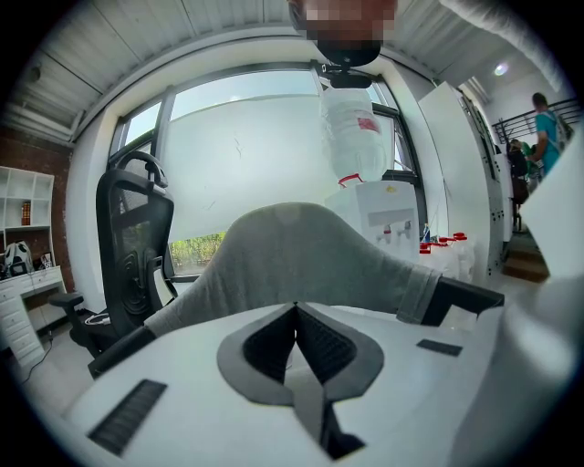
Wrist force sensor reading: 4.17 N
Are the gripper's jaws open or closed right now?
Closed, with the tips together
please estimate depth for the backrest seen at (301, 255)
Answer in centimeters. Leave out the unit.
30.9
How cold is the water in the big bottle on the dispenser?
I can't tell the water's temperature from a photo.
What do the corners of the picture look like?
Dark, from the fisheye lens
Measure the backrest seen at (301, 255) to point (338, 230), straight line. Answer in centimeters. Leave out the unit.
10.1
Estimate the distance from the camera to point (263, 213). Answer in centimeters. Leave out the unit.
32.6
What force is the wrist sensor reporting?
4.17 N
